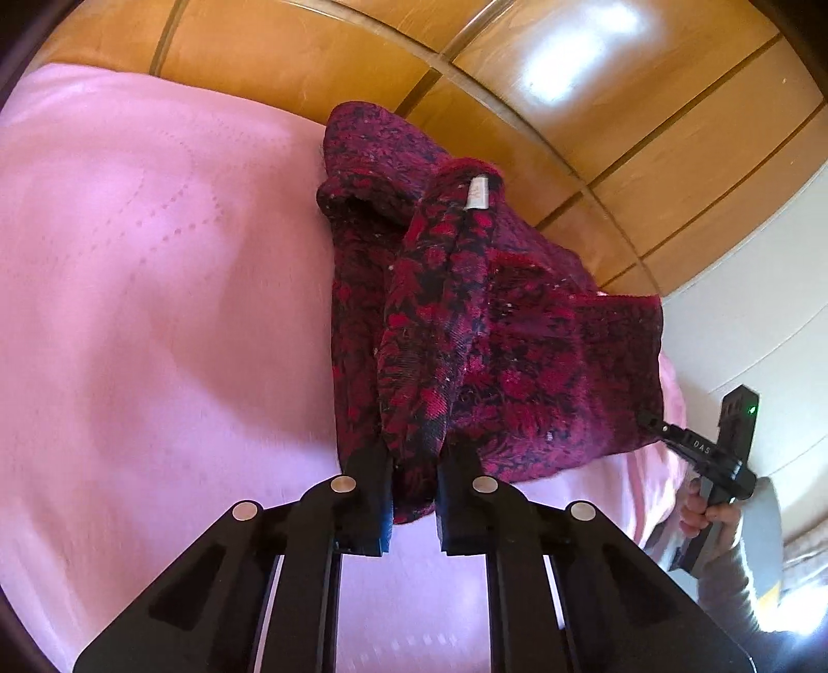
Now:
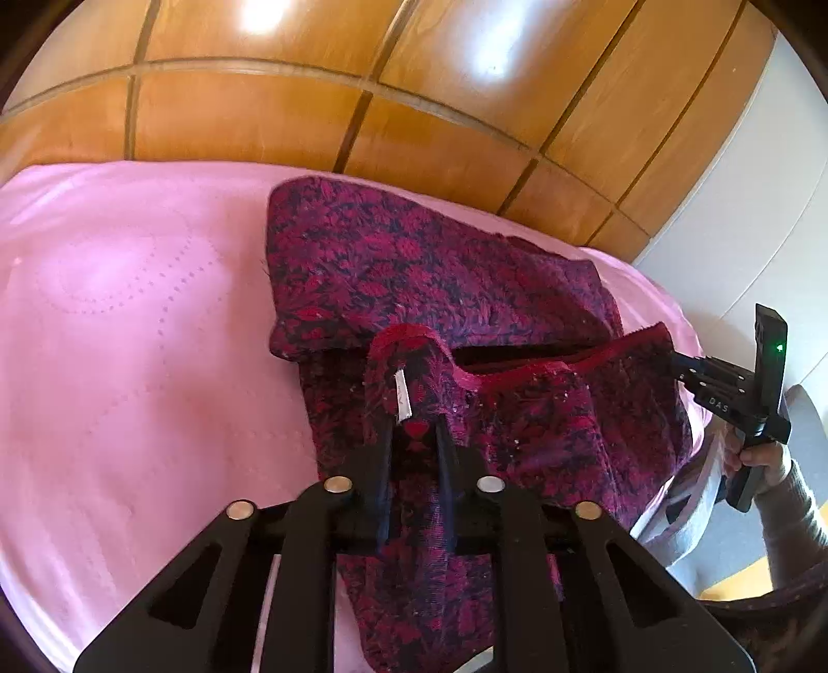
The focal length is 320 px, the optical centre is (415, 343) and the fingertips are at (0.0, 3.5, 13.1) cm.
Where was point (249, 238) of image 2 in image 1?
[260, 202]
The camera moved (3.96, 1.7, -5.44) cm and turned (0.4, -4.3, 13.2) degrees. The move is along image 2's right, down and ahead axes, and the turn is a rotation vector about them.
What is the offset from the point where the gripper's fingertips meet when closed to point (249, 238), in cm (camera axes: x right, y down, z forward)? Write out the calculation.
Match in image 1: (260, 202)
Lens distortion: too large to triangulate
Estimated depth ~ 27.1 cm
Right of the camera ~ -16.3 cm
Down from the camera ~ -10.3 cm
From the fingertips = (right, down, depth) - fingertips = (-16.3, -10.3, 27.1) - (0.0, 3.5, 13.1) = (-16.3, -13.8, 14.0) cm
Is that point where the fingertips would close? no
